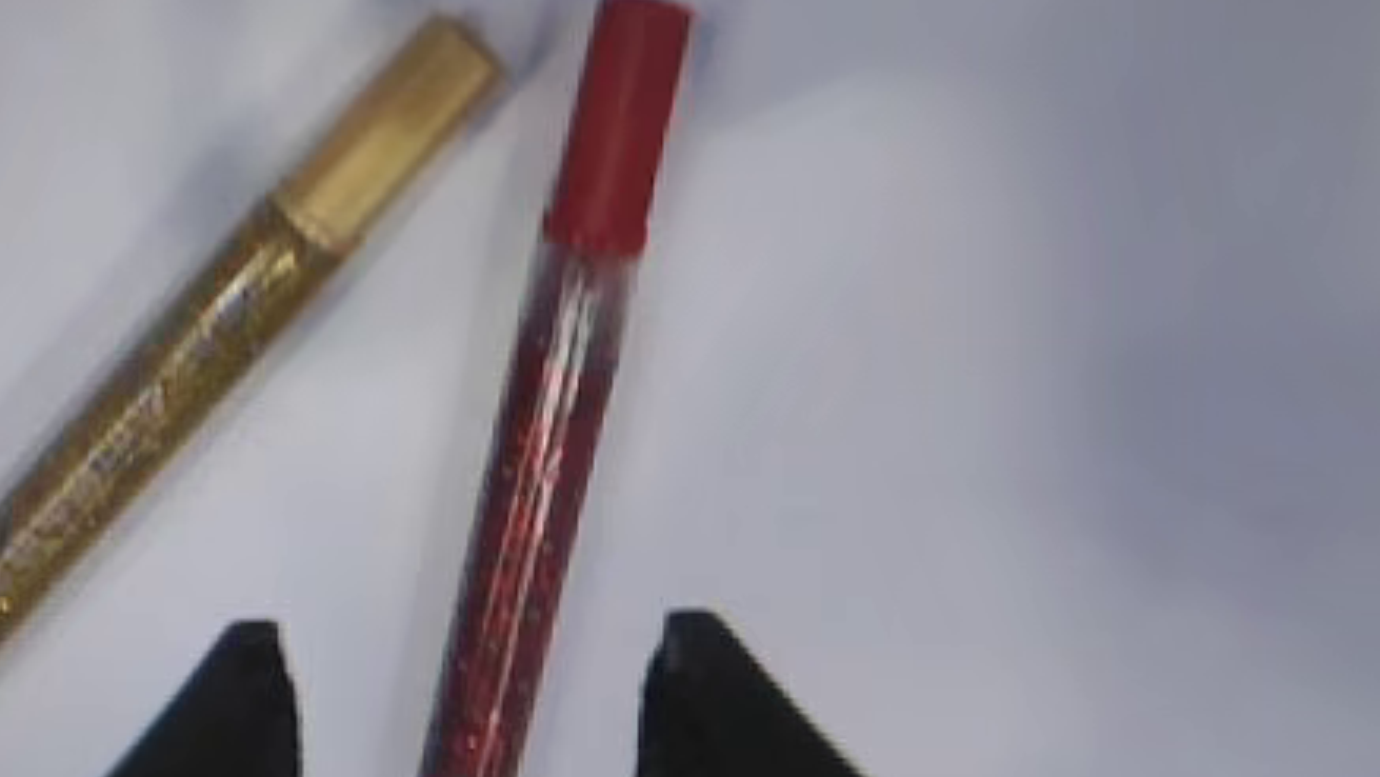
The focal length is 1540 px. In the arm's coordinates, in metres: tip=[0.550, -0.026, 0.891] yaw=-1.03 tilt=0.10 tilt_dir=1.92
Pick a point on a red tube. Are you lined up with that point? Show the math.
Red tube: pixel (547, 424)
Going straight down, the gripper lands at: (515, 247)
Gap right in the image ≈ 0.005 m
Gap up in the image ≈ -0.019 m
Image right, in the arm's axes = (cos(yaw), sin(yaw)) = (cos(-1.03), sin(-1.03)) = (0.515, -0.857)
Image up, in the arm's axes = (-sin(yaw), cos(yaw)) = (0.857, 0.515)
Move = gap right × image right + gap up × image up = 0.005 × (0.515, -0.857) + (-0.019) × (0.857, 0.515) = (-0.014, -0.014) m
Goal = tip + move = (0.550, -0.026) + (-0.014, -0.014) = (0.536, -0.040) m
Distance to move = √((-0.014)² + (-0.014)²) = 0.01980 m
Lined up (within 0.02 m)? 0.01980 < 0.02, so yes
